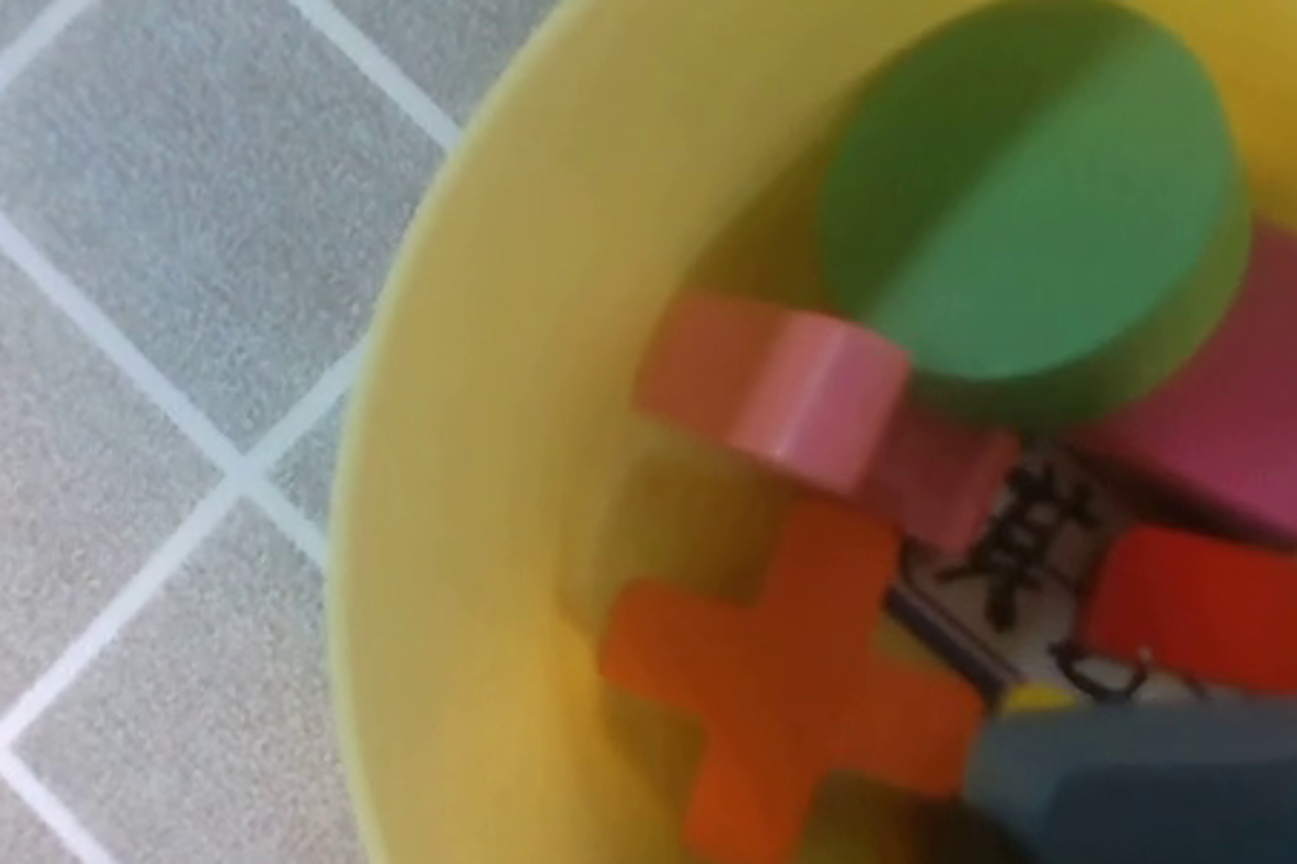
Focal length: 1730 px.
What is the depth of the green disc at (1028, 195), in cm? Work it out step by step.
True span: about 3.5 cm
Opposite edges: (908, 53), (1175, 368)
Span in pixels = sqrt((1175 - 908)^2 + (368 - 53)^2) = 413 px
Distance from the camera = focal length * true span / span in pixels = 1730 * 3.5 / 413 = 14.7 cm
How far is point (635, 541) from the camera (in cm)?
16.4
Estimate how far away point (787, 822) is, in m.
0.151
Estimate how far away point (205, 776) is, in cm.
17.8
